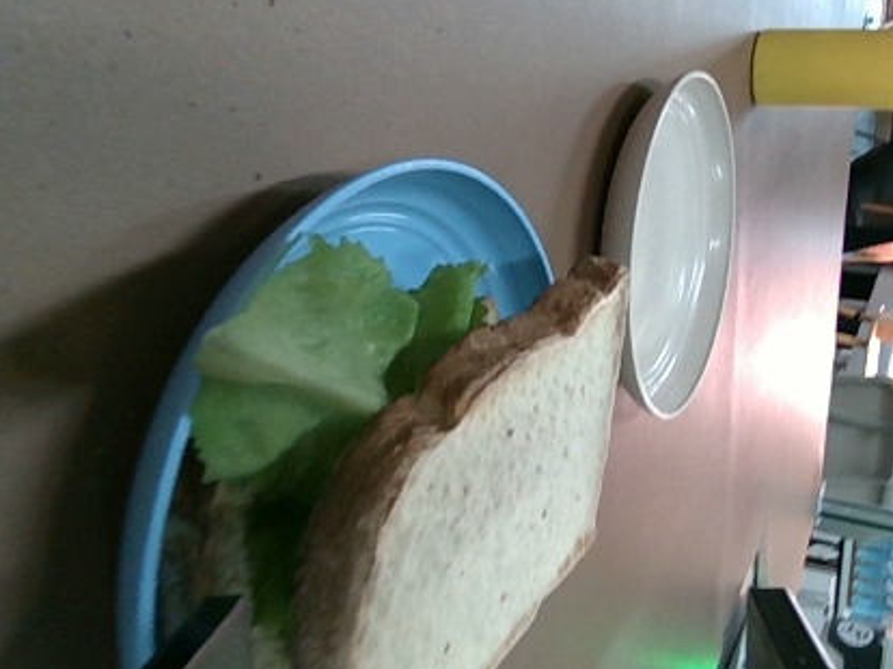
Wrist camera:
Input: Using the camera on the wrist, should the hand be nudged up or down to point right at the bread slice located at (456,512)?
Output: Up in the wrist-cam view.
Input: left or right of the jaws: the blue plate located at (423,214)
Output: Should be left.
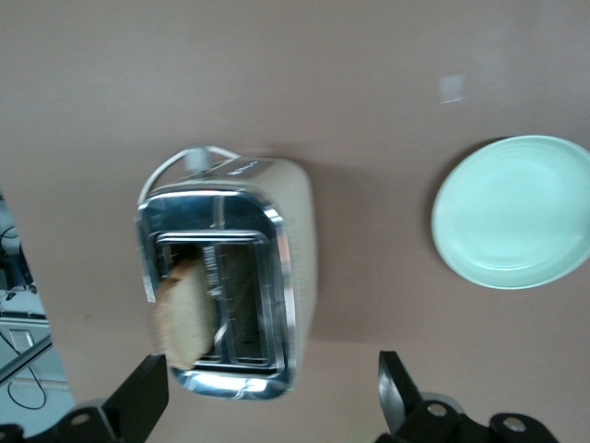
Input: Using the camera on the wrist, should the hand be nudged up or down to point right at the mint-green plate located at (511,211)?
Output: Up in the wrist-cam view.
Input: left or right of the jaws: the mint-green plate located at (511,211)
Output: Should be right.
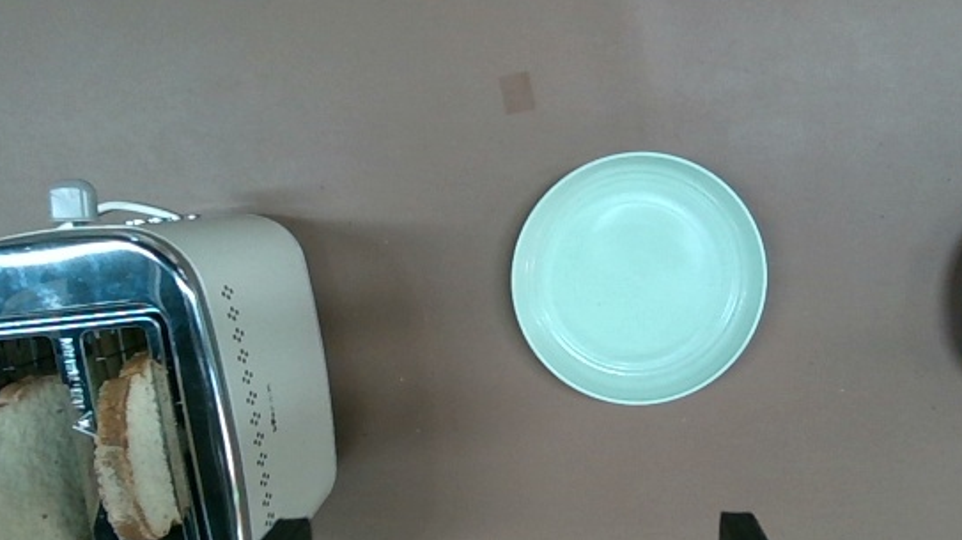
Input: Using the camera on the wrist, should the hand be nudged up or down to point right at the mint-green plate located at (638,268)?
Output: Up in the wrist-cam view.
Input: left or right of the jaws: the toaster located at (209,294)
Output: Should be left.
